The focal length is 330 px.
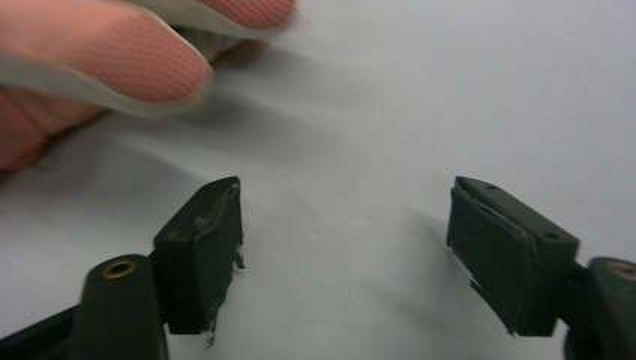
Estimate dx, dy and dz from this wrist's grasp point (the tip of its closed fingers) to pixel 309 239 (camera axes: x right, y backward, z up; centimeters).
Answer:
(-1.2, -0.6, -1.5)

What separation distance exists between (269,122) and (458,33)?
0.370ft

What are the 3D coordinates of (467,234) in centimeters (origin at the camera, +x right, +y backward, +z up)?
(4.0, -8.7, -1.5)

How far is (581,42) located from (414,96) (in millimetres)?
101

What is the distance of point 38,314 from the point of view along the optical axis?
4.10 inches

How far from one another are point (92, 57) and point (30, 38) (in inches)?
0.63

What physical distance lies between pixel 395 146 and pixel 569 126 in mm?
80

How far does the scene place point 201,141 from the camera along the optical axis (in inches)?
5.41

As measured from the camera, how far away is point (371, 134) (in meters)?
0.140

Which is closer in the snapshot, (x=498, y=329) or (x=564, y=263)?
(x=564, y=263)

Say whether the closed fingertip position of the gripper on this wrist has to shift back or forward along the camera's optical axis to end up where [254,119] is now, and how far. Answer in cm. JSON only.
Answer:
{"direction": "forward", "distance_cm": 3.1}

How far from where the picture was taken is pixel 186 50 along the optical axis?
8.6 centimetres

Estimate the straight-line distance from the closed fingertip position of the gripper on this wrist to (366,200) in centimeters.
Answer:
1.7

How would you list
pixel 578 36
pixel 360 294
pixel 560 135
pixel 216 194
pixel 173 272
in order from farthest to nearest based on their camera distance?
1. pixel 578 36
2. pixel 560 135
3. pixel 360 294
4. pixel 216 194
5. pixel 173 272

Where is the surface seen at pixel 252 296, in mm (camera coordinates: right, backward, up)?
(-22, -108, -39)

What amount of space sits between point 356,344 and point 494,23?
17.7 centimetres

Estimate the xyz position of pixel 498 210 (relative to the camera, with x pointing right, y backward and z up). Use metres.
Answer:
(0.043, -0.077, -0.007)

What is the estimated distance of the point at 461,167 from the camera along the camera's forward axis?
0.437ft

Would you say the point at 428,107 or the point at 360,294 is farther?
the point at 428,107

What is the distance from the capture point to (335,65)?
0.160 metres

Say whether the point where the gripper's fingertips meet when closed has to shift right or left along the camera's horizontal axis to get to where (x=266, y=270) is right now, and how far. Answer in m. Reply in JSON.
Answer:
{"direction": "left", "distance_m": 0.027}

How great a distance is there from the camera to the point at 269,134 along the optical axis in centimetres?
14.0

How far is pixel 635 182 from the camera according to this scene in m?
0.131

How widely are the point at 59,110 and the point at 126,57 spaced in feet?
0.230

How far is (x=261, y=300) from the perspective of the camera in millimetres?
108

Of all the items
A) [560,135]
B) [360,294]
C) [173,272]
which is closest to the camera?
[173,272]

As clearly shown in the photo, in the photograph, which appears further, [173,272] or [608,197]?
[608,197]
